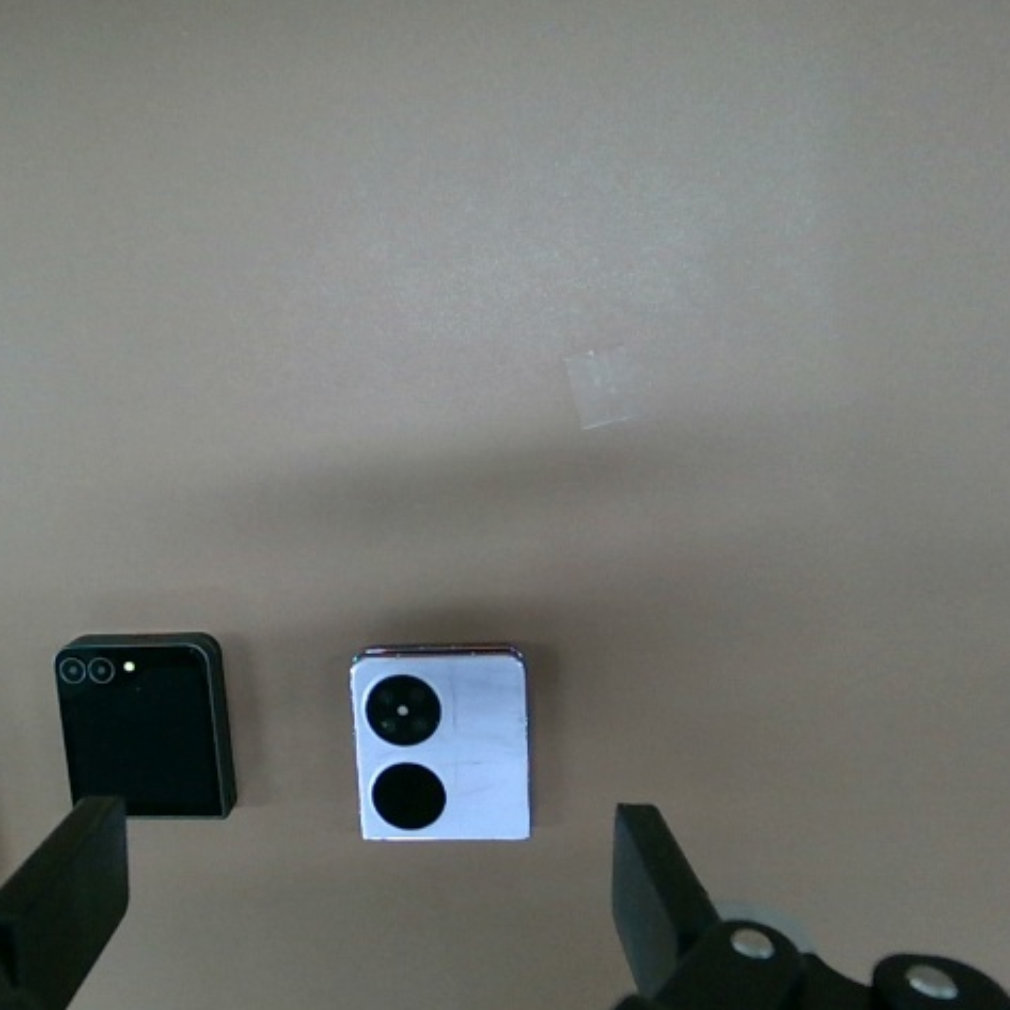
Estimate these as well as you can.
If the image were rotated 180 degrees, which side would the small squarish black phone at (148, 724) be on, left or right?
right
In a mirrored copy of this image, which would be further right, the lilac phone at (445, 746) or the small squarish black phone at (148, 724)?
the small squarish black phone
